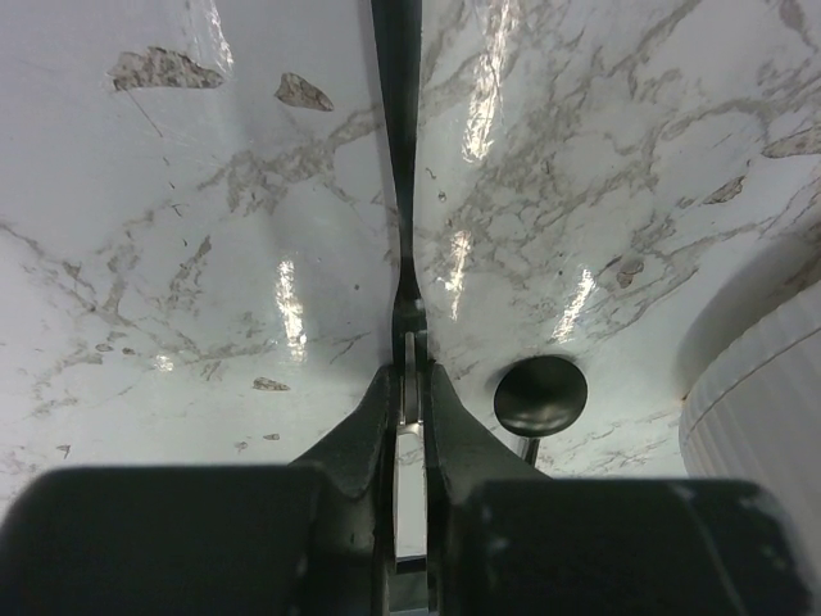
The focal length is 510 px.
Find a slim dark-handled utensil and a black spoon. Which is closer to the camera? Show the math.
Slim dark-handled utensil: at (397, 154), depth ≈ 9.2 cm
Black spoon: at (540, 392), depth ≈ 15.8 cm
Depths: 9.2 < 15.8
Answer: slim dark-handled utensil
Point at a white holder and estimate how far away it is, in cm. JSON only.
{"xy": [757, 385], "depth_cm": 12.0}
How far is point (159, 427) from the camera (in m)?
0.16
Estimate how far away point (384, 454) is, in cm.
8.1
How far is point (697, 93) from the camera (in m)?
0.09
